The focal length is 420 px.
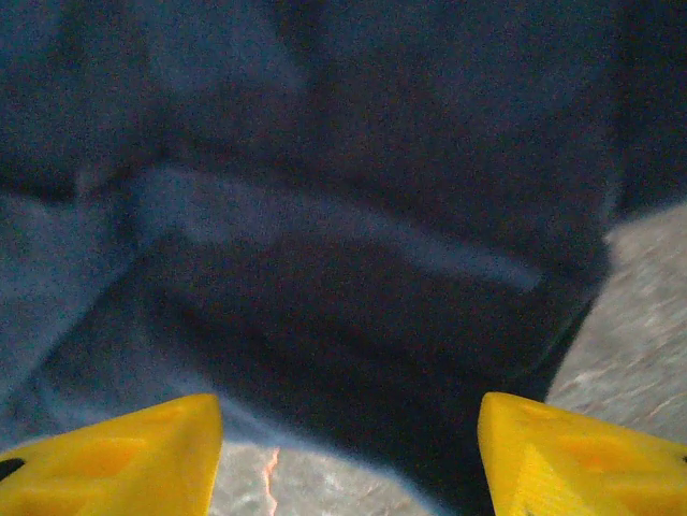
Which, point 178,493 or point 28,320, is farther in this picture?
point 28,320

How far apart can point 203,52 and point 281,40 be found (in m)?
0.022

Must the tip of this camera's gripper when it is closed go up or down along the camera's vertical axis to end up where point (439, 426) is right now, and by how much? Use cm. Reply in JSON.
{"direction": "down", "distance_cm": 1.8}

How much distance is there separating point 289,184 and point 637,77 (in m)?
0.085

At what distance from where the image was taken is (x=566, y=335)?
117 millimetres

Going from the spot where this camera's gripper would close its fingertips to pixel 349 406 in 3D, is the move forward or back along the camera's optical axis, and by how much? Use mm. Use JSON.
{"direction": "forward", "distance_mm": 37}

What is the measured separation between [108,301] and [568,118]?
145 millimetres

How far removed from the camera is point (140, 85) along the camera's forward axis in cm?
11.4

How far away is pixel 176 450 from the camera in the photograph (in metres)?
0.072

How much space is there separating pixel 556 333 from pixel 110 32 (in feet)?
0.478

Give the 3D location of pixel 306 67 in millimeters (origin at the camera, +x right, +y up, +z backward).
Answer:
(-10, 46, -103)

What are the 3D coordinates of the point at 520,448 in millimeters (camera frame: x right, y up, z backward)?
(30, -34, -73)

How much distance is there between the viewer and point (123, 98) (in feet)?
0.381

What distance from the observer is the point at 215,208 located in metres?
0.121

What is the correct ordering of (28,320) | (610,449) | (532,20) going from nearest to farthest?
(610,449) < (532,20) < (28,320)

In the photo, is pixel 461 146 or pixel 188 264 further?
pixel 188 264

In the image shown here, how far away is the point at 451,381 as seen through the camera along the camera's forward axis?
12.7 centimetres

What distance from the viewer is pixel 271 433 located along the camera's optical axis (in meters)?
0.137

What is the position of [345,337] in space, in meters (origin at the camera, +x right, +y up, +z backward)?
(-0.001, -0.025, -0.127)

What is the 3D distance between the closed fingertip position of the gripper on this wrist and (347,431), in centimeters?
4.2

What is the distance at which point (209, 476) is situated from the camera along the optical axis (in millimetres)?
87

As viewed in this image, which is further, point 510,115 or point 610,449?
point 510,115

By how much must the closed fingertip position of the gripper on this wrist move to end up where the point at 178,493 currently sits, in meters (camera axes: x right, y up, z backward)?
(-0.030, -0.006, 0.021)

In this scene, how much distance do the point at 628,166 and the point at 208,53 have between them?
0.107m

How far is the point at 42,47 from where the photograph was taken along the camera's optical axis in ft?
0.372

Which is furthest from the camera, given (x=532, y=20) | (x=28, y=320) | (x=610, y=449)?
(x=28, y=320)
